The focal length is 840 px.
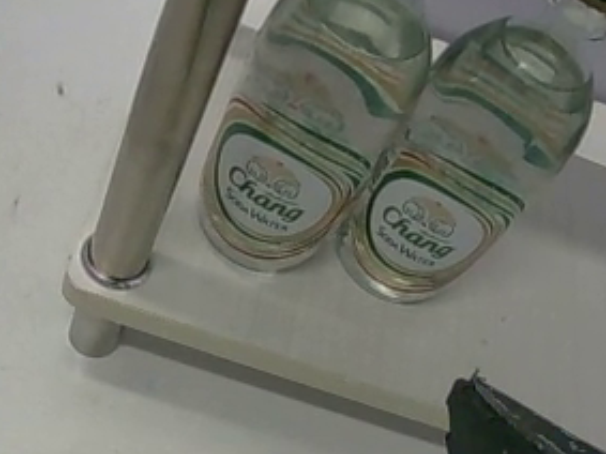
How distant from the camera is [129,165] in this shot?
0.978 feet

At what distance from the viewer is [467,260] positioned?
366mm

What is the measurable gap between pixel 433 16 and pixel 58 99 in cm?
28.4

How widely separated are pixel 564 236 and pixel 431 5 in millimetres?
226

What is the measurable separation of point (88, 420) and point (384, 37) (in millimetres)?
212

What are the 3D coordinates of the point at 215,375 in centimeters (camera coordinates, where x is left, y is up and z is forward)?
(4.4, -7.4, 40.9)

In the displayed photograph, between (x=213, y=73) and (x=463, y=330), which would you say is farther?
(x=463, y=330)

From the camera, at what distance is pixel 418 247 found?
357 mm

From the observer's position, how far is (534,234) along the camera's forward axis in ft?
1.50

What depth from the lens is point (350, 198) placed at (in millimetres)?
342

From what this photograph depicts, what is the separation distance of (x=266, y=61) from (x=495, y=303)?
0.596 feet

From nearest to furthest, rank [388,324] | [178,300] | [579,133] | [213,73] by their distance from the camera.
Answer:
[213,73]
[579,133]
[178,300]
[388,324]

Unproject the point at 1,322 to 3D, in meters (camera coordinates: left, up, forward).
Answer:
(0.142, -0.045, 0.384)

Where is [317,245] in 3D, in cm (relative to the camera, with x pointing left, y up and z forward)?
(-0.6, -0.8, 36.9)

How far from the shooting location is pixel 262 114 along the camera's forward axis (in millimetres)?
316

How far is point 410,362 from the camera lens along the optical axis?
1.240 ft

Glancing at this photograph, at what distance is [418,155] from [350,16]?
0.221 ft

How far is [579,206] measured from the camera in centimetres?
48.4

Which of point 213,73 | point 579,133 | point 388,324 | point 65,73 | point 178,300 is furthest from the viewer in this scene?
point 65,73

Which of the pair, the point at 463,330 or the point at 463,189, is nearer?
the point at 463,189

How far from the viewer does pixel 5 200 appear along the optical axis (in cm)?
42.4

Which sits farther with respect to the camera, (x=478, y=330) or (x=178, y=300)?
(x=478, y=330)
